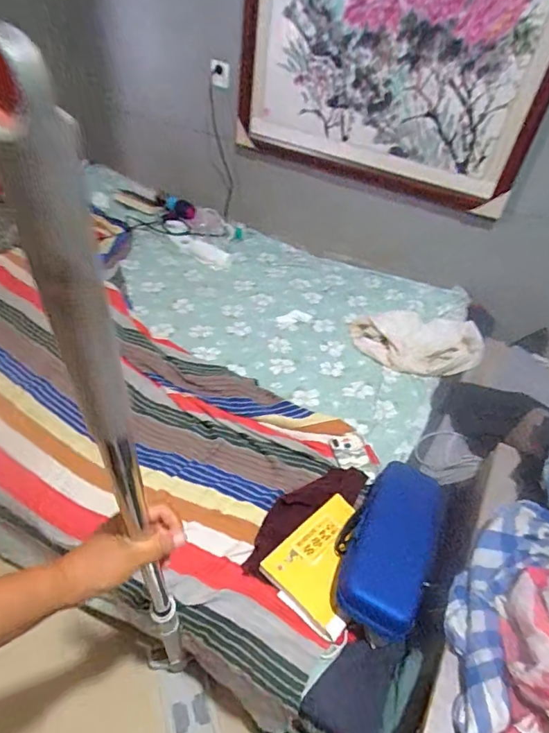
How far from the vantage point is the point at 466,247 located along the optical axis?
180.6 centimetres

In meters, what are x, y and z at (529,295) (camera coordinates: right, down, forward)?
(1.017, -0.284, 1.791)

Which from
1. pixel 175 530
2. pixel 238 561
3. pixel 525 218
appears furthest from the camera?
pixel 525 218

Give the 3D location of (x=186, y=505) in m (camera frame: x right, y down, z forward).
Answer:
(-0.199, 0.314, 1.017)

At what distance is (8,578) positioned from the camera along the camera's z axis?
0.41 m

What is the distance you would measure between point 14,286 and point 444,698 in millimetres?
1802

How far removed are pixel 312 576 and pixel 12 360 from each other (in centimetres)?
107.7

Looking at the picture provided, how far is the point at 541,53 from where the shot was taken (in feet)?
4.68

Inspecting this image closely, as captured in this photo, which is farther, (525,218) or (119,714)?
(525,218)

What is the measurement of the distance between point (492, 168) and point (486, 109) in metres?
0.19

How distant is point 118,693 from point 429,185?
6.361ft

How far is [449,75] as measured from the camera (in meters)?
1.55

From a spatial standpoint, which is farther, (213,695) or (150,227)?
(150,227)

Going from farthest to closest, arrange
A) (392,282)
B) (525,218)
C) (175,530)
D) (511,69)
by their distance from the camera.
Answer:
(392,282)
(525,218)
(511,69)
(175,530)

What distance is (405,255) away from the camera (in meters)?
1.92

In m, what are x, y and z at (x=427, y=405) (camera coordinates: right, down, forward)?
(0.446, 0.113, 1.315)

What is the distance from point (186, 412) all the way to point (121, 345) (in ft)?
1.09

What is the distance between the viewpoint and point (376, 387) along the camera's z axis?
135.5cm

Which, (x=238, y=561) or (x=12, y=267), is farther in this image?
(x=12, y=267)

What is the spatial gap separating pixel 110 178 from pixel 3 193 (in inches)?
18.44

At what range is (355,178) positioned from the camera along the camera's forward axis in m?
1.88

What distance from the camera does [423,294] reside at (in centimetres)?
177.3

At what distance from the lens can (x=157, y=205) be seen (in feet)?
6.97
